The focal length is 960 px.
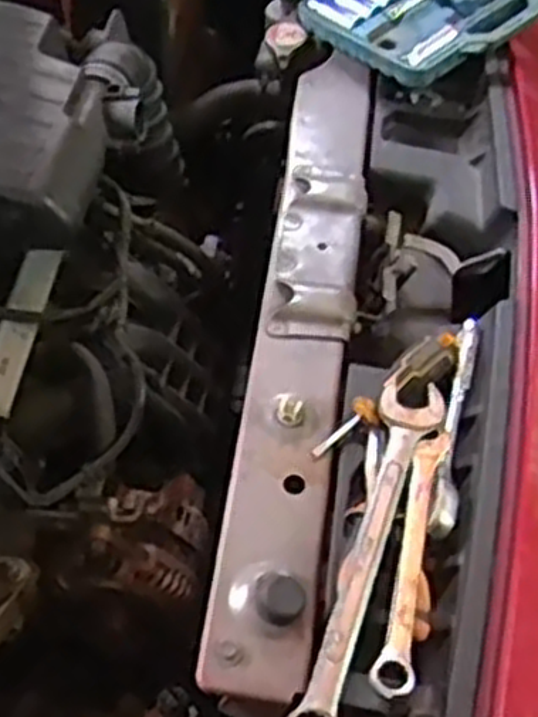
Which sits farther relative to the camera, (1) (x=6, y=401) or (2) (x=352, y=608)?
(1) (x=6, y=401)

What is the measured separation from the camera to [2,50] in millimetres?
809

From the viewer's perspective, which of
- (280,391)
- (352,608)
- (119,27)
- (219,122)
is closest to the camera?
(352,608)

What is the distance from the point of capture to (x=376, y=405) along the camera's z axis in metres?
0.708

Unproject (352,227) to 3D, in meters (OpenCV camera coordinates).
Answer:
(0.071, -0.111, 0.826)

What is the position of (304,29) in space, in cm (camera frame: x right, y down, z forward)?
(3.6, -33.6, 98.2)

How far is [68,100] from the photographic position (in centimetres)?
79.4

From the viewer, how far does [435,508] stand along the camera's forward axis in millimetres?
670

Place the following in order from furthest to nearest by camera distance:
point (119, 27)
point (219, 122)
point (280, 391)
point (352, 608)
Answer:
point (219, 122) → point (119, 27) → point (280, 391) → point (352, 608)

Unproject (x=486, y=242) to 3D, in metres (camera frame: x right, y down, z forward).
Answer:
(0.191, -0.103, 0.864)

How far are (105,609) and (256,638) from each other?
0.226 meters

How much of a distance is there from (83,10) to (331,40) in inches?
10.13

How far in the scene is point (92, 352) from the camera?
2.607 ft

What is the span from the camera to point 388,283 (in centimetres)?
79.9

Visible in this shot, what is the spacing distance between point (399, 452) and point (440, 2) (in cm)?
52.4

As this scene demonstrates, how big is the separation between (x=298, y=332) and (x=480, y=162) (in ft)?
0.878

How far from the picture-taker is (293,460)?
69.3cm

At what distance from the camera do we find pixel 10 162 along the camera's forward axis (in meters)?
0.744

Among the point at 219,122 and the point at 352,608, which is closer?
the point at 352,608

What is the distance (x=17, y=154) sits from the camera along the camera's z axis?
75.1cm

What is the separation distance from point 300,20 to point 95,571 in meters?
0.585

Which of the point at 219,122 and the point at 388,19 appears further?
the point at 219,122

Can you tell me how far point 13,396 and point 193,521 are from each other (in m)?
0.186
